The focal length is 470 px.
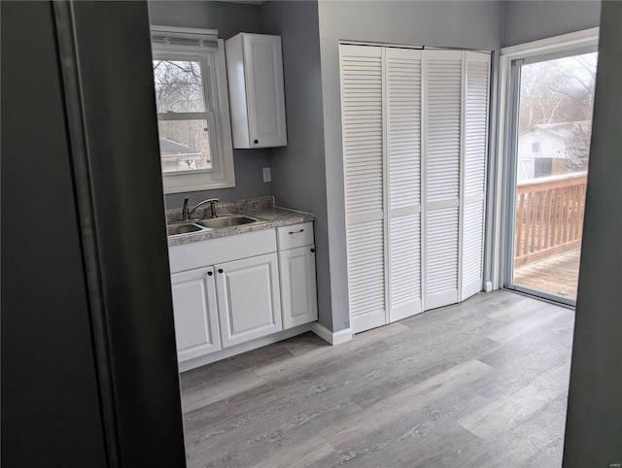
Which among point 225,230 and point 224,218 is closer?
point 225,230

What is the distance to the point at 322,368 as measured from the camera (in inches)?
121

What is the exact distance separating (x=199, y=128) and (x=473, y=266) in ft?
8.57

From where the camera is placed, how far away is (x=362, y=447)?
2285mm

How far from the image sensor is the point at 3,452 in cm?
47

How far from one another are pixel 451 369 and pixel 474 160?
1834mm

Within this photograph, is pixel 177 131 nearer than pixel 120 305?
No

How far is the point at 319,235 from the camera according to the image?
3365mm

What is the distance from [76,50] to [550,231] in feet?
14.4

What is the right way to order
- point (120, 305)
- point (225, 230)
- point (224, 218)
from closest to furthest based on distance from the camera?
1. point (120, 305)
2. point (225, 230)
3. point (224, 218)

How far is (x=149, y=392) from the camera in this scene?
542 mm

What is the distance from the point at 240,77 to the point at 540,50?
236cm

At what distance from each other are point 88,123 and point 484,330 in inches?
139

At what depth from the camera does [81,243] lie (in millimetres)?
482

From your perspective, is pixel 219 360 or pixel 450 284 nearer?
pixel 219 360

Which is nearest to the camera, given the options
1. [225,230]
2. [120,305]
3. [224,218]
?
[120,305]

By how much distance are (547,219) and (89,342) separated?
171 inches

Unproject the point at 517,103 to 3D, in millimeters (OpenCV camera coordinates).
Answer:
(1765, -1117, 4027)

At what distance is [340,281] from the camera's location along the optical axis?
339cm

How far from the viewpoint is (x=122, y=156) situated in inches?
19.3

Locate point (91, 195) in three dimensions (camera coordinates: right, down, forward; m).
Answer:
(-0.22, -0.04, 0.48)

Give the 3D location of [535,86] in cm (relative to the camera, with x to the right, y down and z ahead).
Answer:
(186, -122, 390)

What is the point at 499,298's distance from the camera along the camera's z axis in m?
4.17
